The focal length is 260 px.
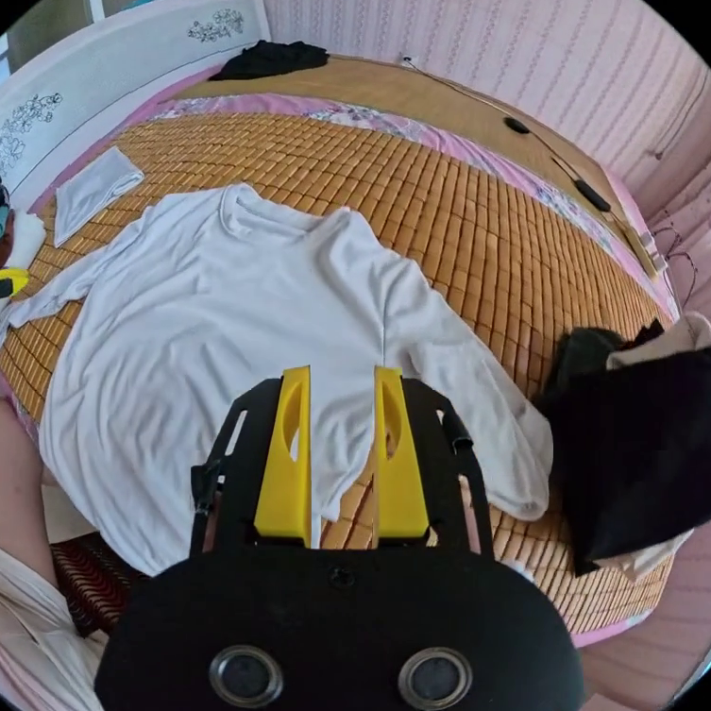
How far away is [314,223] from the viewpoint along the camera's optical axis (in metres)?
0.35

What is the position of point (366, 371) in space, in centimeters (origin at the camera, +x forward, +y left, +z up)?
(28.5, -1.2, -1.7)

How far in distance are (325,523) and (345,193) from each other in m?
0.46

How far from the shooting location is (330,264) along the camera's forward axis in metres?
0.33

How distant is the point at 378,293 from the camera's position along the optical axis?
0.32 meters

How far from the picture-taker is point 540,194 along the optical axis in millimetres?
496

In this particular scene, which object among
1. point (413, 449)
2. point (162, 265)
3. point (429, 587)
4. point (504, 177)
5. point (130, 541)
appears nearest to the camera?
point (429, 587)

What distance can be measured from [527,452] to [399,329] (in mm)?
213

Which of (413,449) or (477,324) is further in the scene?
(477,324)

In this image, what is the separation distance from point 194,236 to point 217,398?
0.25 meters

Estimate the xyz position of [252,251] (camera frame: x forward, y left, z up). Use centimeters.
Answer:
(32.4, 13.6, 14.0)

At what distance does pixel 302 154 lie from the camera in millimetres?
422

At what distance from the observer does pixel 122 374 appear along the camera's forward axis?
0.795 feet

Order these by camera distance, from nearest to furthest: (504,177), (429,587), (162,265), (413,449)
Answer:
1. (429,587)
2. (413,449)
3. (162,265)
4. (504,177)

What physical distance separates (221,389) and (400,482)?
0.24m

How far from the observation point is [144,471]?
0.21m

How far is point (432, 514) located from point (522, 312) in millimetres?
381

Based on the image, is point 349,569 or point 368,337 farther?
point 368,337

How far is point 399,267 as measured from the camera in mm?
336

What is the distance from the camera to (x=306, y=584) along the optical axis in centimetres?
4.0

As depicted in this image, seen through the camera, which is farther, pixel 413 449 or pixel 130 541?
pixel 130 541

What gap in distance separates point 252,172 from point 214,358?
0.35 m

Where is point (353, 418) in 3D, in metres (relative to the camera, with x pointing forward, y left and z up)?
(0.266, 0.002, -0.064)
